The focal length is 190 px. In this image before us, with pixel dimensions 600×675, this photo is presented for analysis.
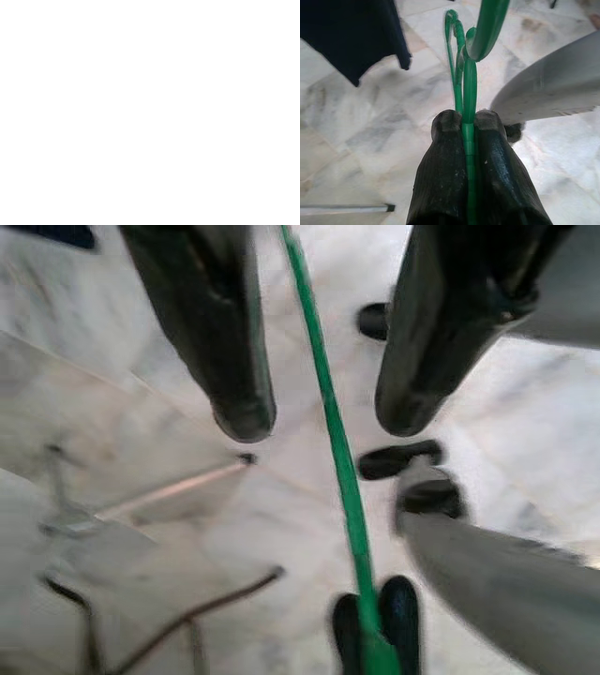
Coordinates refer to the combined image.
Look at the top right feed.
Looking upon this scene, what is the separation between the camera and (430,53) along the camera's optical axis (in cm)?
91.5

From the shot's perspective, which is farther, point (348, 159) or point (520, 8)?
point (520, 8)

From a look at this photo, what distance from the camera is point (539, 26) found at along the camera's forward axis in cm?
99.1

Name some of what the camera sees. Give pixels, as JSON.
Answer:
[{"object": "green hanger", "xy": [469, 79]}]

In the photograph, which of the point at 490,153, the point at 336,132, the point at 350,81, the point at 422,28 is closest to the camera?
the point at 490,153

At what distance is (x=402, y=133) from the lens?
787mm

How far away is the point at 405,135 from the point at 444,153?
2.458ft

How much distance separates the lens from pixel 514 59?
915 millimetres

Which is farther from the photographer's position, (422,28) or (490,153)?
(422,28)

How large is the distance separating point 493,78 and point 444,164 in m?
0.861

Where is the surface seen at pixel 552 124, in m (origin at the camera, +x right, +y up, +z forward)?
(0.435, -0.047, 0.807)

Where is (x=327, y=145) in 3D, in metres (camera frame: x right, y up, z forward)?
(-0.519, -0.132, 0.780)

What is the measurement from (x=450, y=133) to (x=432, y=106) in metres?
0.761

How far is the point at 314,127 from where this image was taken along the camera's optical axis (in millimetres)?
799

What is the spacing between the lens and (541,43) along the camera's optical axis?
95.5 centimetres

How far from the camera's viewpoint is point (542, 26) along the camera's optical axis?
3.255 feet

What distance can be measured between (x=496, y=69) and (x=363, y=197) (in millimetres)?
783

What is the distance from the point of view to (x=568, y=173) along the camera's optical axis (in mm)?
736
